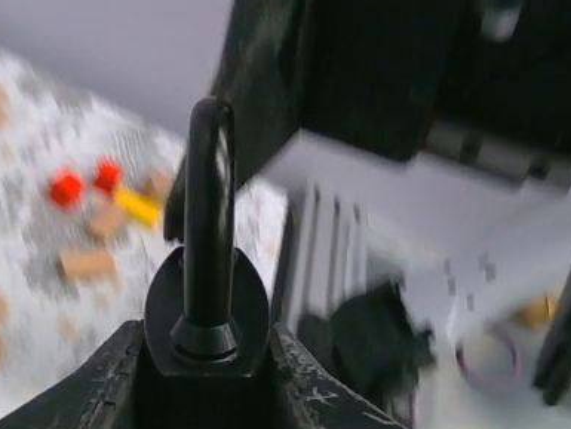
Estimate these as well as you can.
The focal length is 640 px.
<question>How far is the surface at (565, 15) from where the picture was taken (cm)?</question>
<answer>About 17.3 centimeters.</answer>
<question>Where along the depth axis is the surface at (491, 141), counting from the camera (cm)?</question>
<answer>About 20.1 centimeters.</answer>
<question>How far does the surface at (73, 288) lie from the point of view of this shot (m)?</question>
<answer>About 0.553 meters.</answer>
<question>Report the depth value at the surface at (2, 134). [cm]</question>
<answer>About 63.6 centimeters.</answer>
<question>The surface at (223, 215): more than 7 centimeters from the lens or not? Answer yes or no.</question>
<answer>Yes.</answer>
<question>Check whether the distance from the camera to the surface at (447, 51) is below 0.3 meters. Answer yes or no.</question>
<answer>Yes.</answer>
